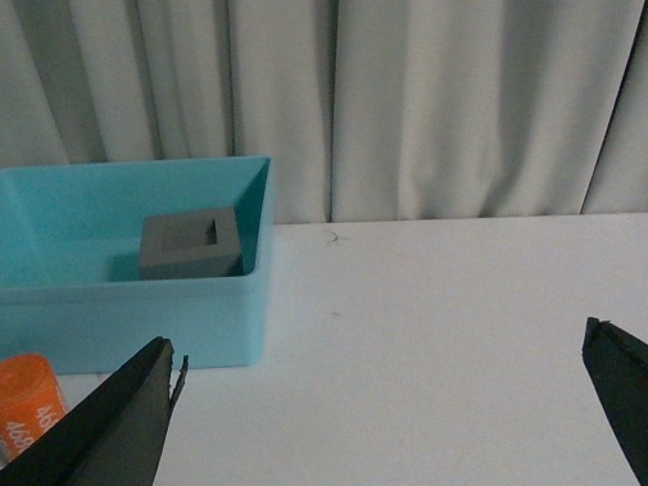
Estimate how far from the lens the spot at pixel (286, 257) is. (Unit: inches) Just the number. 23.5
what is distance between the spot at pixel (551, 323) and the spot at pixel (431, 78)
(Unit: inches) Just the number. 11.0
Calculate the distance from the spot at pixel (286, 257) to the spot at pixel (141, 91). (Unit: inches) Just the number. 9.7
